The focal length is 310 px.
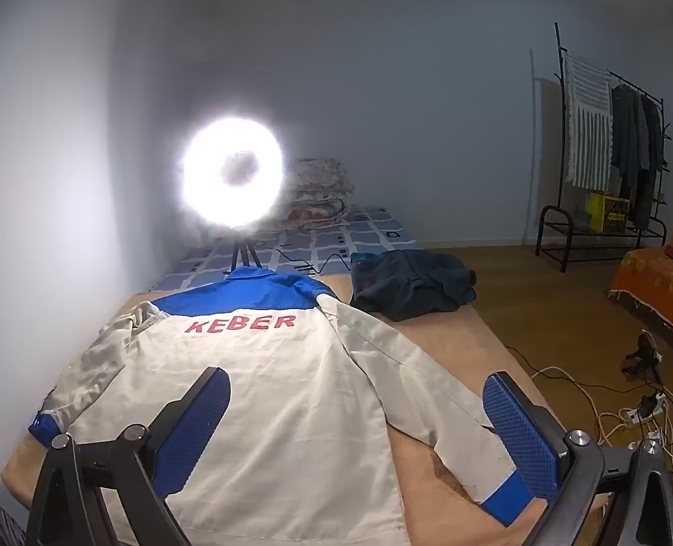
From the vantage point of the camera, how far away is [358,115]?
5.209 ft

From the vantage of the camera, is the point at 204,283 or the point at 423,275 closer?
the point at 423,275

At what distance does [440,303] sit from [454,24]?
6.153 feet

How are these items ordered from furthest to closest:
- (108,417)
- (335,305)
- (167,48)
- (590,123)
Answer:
(590,123), (167,48), (335,305), (108,417)

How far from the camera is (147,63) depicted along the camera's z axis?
76.3 centimetres

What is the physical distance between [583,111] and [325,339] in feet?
6.877

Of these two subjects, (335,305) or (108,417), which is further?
(335,305)

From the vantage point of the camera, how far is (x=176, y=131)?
3.596ft

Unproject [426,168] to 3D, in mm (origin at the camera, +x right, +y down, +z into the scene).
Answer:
(549, -652, 1750)

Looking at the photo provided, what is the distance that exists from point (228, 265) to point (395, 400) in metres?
0.785

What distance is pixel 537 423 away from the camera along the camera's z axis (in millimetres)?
68

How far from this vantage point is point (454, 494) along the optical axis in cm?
26.0

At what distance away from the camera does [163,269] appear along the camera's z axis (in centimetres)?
106.1

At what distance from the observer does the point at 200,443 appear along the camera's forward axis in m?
0.083

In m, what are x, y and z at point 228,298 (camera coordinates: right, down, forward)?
(-0.265, 0.063, 0.711)

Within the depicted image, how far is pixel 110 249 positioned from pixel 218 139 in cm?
46.7

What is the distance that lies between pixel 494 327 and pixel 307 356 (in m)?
0.885

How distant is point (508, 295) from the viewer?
1.291m

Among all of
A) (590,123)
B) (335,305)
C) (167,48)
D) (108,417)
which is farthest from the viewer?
(590,123)

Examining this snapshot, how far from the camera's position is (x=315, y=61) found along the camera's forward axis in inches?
56.11

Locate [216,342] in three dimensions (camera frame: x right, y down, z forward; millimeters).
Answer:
(-236, 135, 555)

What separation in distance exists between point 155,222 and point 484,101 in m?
1.970

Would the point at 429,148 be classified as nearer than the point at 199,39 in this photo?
No
